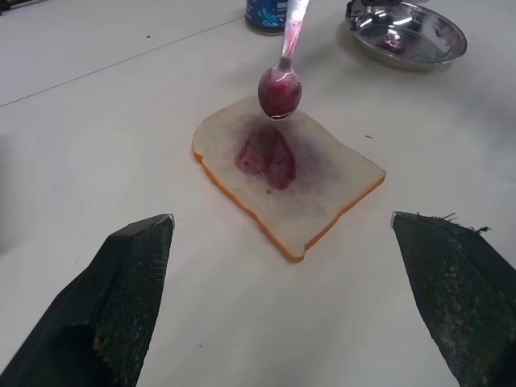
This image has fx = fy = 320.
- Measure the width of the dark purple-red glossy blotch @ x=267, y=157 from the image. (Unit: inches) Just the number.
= 1.8
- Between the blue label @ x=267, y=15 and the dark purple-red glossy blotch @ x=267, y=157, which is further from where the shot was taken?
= blue label
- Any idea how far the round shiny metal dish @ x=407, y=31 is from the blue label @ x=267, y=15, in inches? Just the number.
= 7.3
